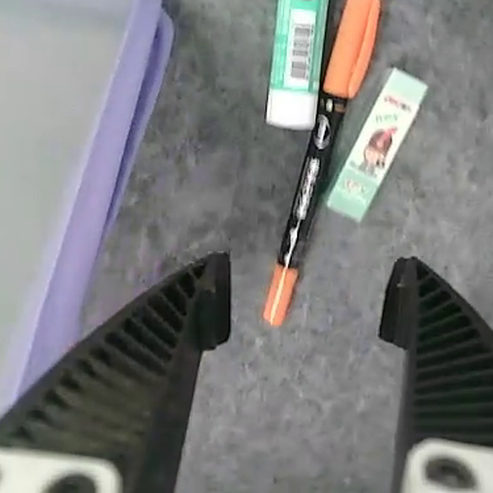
how long is the small green box
(in cm)
Answer:
6.1 cm
depth of the small green box
(in cm)
Answer:
23.1 cm
how wide would u say the small green box is
(in cm)
Answer:
1.6 cm
